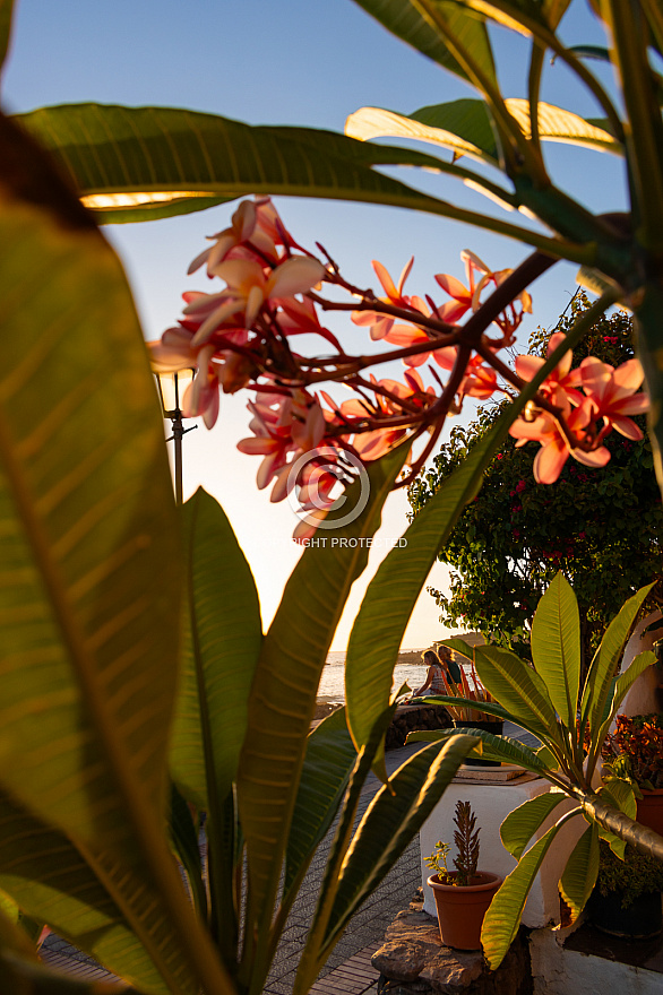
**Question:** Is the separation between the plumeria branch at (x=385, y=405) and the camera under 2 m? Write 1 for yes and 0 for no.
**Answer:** 1

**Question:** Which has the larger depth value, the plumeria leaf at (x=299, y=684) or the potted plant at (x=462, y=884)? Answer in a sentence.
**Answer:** The potted plant, it's more distant.

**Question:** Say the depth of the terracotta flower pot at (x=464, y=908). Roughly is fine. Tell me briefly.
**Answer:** Depth: 2.59 m.

